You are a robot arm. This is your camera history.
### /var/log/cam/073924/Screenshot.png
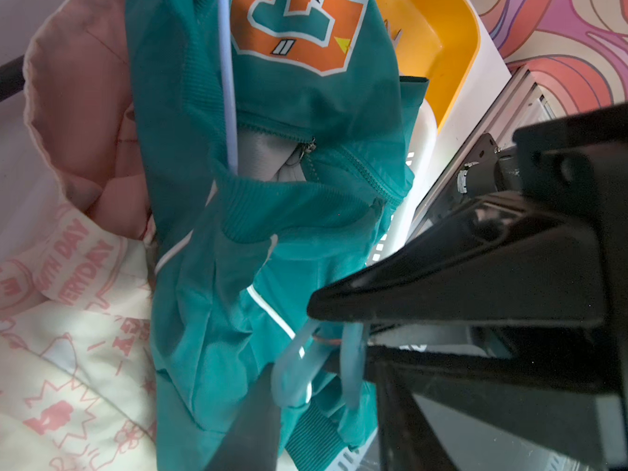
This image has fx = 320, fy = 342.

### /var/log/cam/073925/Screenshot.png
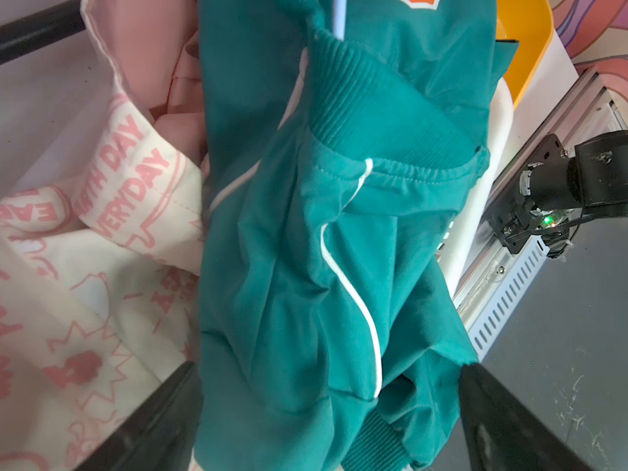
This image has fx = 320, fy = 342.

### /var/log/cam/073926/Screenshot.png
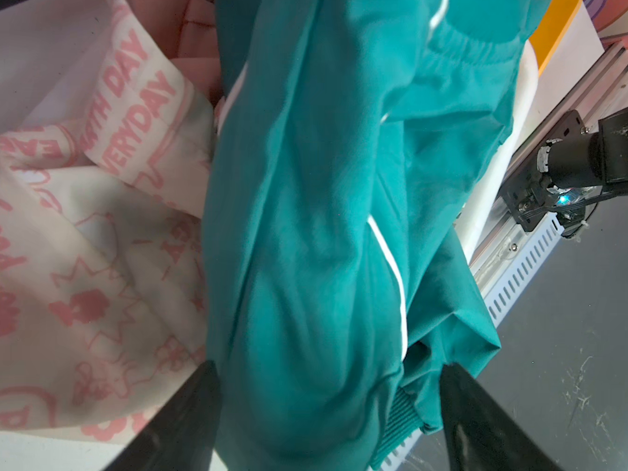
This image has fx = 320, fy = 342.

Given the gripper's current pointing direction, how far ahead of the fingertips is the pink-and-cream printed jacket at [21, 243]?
2.9 centimeters.
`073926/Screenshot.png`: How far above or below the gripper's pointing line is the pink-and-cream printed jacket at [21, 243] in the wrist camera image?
Up by 2.7 centimeters.
